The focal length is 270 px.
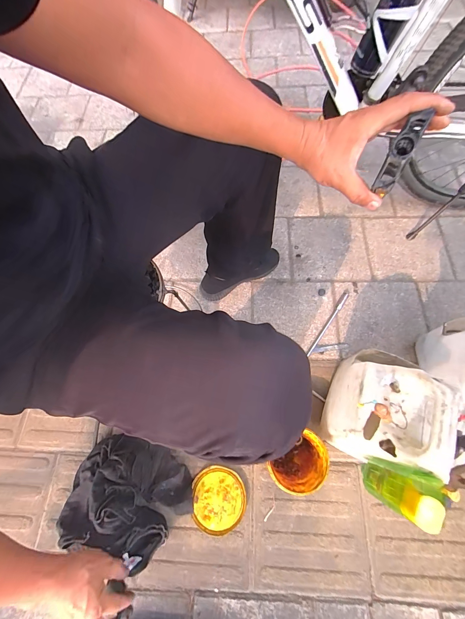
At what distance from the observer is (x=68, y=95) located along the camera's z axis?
1265mm

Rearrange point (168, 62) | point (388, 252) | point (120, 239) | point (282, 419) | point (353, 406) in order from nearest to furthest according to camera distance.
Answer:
point (282, 419), point (168, 62), point (353, 406), point (120, 239), point (388, 252)

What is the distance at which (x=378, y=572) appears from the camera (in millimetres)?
585

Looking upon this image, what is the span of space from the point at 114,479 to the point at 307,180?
1078 millimetres

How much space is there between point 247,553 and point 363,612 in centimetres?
25.0

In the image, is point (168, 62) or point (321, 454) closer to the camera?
point (168, 62)

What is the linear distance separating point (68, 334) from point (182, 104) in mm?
303

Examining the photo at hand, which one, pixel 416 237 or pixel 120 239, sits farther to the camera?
pixel 416 237

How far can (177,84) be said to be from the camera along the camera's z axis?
300 mm

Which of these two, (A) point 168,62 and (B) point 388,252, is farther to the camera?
(B) point 388,252

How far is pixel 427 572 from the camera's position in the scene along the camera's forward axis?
57.7cm

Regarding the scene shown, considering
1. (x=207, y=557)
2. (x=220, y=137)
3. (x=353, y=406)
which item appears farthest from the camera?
(x=207, y=557)

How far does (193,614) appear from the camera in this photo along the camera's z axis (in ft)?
1.893

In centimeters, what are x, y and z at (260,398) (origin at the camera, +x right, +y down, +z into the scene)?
(2.4, 7.6, 23.4)

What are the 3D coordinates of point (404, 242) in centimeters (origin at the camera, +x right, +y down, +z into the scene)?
(56.1, -21.7, 89.5)

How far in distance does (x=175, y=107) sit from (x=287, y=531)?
0.818 m

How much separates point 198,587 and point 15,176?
80.4 centimetres

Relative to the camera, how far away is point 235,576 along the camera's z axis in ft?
1.950

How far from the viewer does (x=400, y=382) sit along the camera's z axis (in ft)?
1.525

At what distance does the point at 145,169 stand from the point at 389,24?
555mm

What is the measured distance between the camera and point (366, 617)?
55.4cm

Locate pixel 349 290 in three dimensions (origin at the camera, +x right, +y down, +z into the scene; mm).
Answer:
(358, -58, 838)

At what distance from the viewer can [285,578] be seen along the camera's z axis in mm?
588
